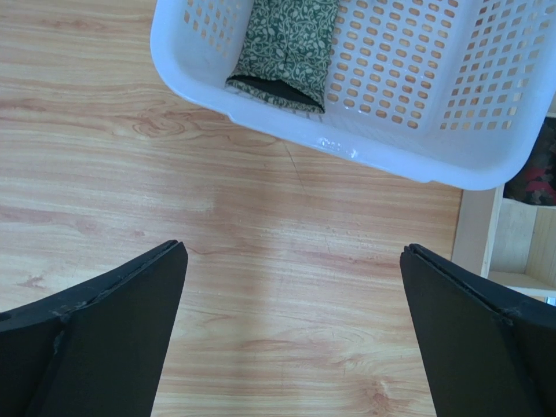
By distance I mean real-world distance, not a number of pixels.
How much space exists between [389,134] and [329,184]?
7.1 centimetres

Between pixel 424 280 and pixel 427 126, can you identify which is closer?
pixel 424 280

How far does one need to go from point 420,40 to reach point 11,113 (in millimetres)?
379

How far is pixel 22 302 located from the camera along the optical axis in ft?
1.195

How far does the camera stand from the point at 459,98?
32.0 centimetres

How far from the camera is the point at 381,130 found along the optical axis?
0.342 m

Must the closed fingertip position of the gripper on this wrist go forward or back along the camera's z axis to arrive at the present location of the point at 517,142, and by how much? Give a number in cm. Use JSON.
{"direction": "forward", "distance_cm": 9.6}

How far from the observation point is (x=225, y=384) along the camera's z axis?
1.234 ft

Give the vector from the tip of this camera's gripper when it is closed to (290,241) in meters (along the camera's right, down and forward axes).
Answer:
(0.007, 0.015, 0.210)

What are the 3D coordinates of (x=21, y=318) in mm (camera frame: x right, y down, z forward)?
(-52, 22, 77)

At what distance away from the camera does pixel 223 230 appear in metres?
0.358

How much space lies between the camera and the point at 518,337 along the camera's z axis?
69 millimetres

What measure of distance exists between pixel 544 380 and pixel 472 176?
214 mm

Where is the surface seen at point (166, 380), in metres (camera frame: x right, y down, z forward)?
(-0.110, 0.172, 0.375)

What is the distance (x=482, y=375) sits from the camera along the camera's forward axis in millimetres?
83

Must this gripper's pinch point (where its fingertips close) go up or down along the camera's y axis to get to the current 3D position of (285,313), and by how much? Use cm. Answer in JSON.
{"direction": "down", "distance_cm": 8.6}

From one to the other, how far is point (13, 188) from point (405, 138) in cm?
36.4

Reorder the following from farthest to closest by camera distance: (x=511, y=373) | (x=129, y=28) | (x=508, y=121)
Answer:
(x=129, y=28) → (x=508, y=121) → (x=511, y=373)

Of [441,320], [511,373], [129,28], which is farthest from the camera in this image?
[129,28]

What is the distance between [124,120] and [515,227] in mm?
390

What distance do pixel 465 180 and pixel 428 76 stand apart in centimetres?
14.3

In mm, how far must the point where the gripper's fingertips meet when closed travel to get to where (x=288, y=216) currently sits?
208

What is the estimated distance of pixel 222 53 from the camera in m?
0.303

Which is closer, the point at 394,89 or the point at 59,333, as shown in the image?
the point at 59,333

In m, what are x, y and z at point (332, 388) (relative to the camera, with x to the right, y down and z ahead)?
(0.056, 0.184, 0.378)

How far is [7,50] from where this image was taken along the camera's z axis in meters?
0.337

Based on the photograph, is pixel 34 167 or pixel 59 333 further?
pixel 34 167
